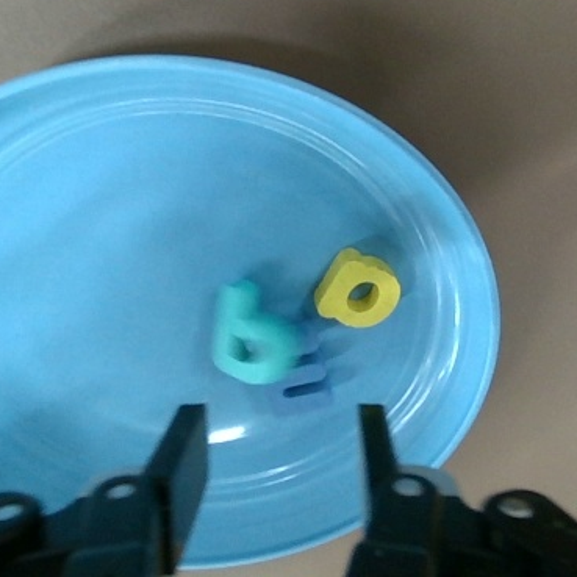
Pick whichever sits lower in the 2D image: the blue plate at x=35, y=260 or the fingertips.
The fingertips are lower in the 2D image.

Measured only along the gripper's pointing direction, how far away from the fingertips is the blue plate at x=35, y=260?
Still 0.028 m.

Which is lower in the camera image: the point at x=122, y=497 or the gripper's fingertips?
In the camera image, the point at x=122, y=497 appears lower than the gripper's fingertips.

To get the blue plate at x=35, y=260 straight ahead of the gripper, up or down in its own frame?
Move up.

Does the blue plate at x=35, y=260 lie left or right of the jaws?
The answer is left.

